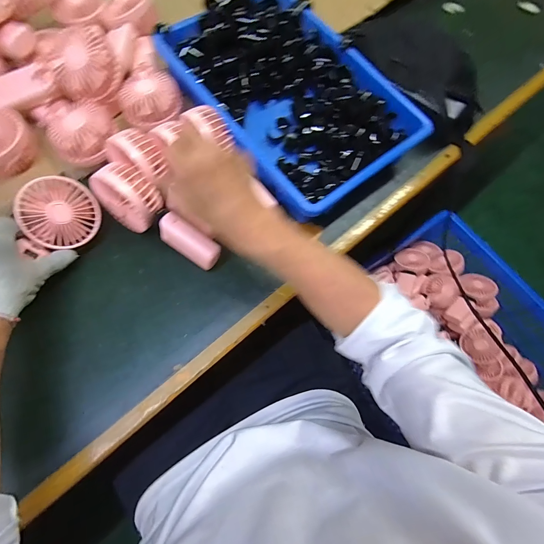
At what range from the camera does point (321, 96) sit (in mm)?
489

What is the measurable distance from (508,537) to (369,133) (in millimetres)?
466

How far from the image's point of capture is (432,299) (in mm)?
812

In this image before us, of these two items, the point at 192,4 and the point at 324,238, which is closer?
the point at 324,238

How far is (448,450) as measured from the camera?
23.9 cm

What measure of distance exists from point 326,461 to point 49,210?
452mm

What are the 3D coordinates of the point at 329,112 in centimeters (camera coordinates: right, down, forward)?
(8.6, -25.0, 48.2)

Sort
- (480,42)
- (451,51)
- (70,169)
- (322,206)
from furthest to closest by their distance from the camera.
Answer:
1. (480,42)
2. (451,51)
3. (70,169)
4. (322,206)

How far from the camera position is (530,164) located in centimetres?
136.2

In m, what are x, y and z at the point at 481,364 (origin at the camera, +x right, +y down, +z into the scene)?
(0.542, 0.243, 0.810)

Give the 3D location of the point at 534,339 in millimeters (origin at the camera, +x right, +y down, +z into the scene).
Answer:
(695, 182, 839)

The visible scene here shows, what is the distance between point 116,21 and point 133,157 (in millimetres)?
280

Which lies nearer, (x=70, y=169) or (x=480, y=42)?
(x=70, y=169)

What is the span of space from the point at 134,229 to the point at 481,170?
5.111 feet

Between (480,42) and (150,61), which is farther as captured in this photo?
(480,42)

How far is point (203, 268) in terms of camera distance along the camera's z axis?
392 millimetres

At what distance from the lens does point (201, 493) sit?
355 millimetres

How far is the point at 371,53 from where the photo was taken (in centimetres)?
50.7

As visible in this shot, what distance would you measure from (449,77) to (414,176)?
150 millimetres

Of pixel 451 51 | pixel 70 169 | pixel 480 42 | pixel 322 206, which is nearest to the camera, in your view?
pixel 322 206

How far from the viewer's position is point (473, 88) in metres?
0.484

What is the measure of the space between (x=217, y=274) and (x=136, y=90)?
289mm

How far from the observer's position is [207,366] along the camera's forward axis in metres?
0.360
